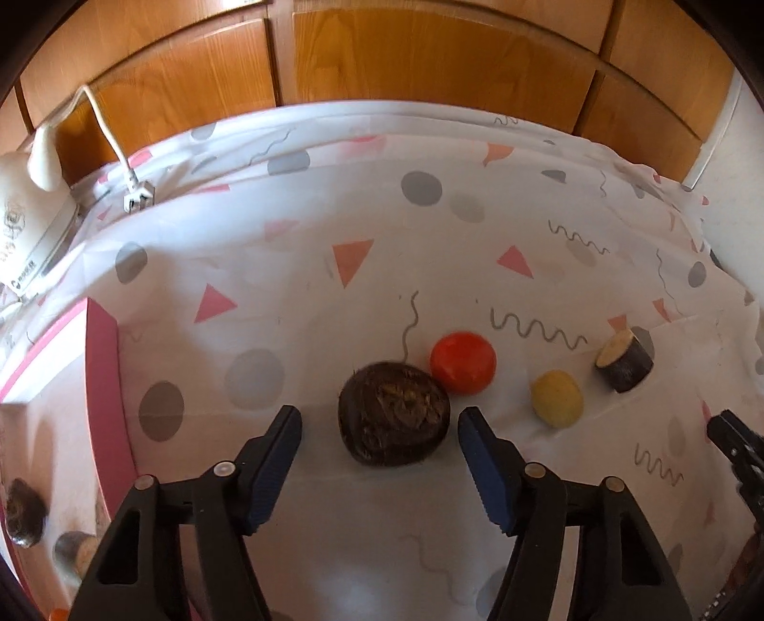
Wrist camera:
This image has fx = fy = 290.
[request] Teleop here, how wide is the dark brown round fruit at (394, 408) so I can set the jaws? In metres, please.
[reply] ~0.043 m
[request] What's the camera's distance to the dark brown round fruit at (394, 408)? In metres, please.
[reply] ~0.104 m
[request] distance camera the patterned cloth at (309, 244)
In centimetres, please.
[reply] ~16.7 cm
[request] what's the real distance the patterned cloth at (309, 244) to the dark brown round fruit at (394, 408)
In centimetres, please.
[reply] ~11.2 cm
